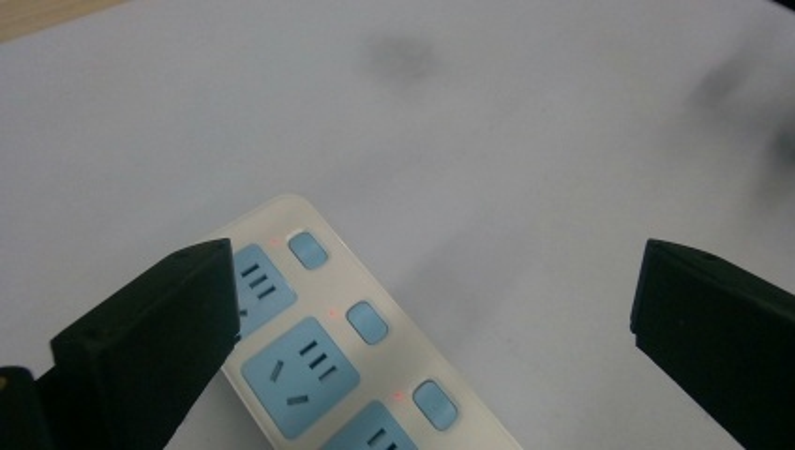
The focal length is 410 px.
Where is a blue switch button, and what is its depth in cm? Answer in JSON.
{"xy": [432, 400], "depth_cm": 16.4}
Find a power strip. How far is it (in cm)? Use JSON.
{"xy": [345, 383], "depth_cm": 16.1}
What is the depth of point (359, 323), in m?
0.173
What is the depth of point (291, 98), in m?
0.262
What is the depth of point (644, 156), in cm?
28.6
